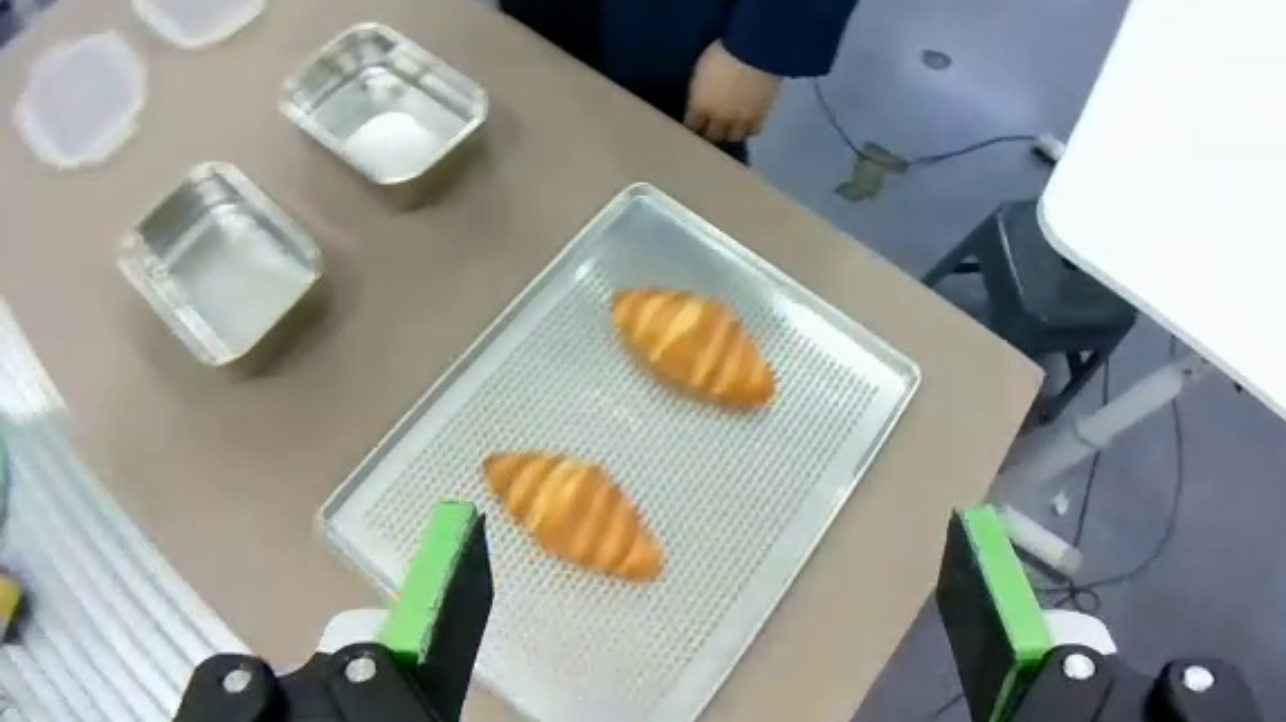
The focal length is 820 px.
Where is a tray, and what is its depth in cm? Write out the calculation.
Pixel: (790, 504)
Endpoints: (460, 355), (786, 588)
Size in the image = √((786 − 460)² + (588 − 355)²) = 401 px
Actual size ≈ 31.1 cm
Distance from the camera = focal length × actual size / size in the image = 820 × 31.1 / 401 = 63.6 cm
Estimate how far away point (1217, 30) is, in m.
1.023
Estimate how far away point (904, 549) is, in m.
0.604
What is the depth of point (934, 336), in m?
0.701
